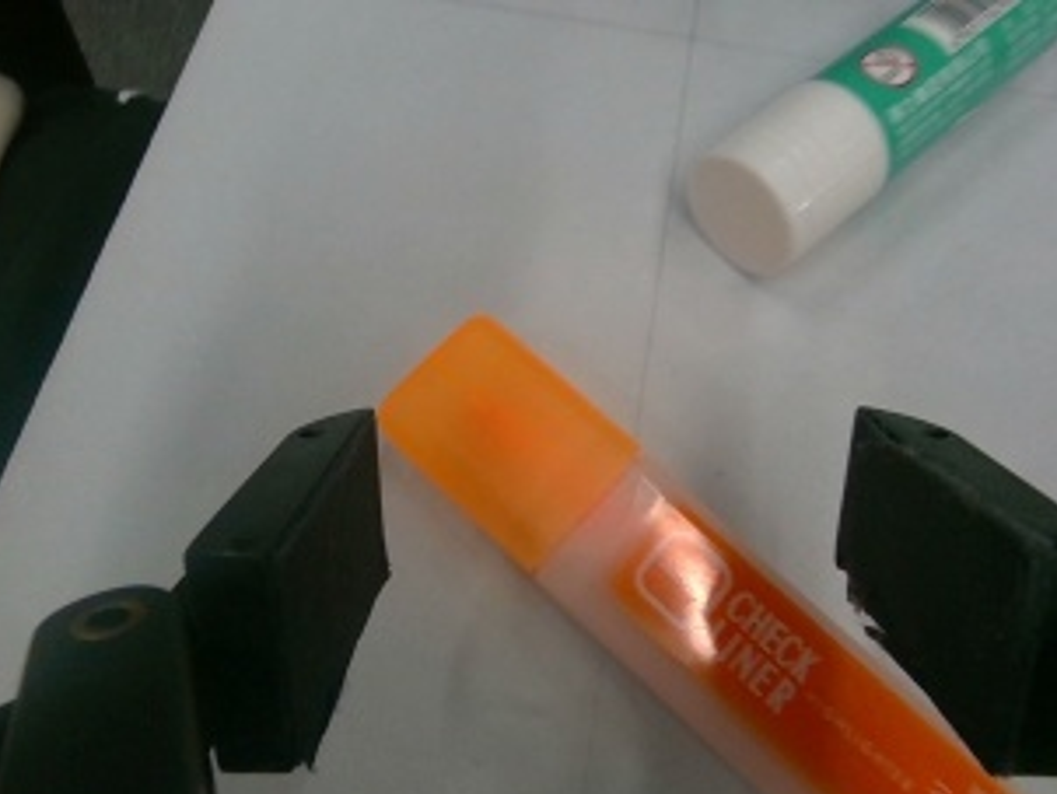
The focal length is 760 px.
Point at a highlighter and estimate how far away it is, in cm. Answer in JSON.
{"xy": [852, 760], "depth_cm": 10.5}
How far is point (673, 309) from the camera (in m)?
0.146
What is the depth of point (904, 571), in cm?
8.6
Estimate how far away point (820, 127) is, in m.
0.131
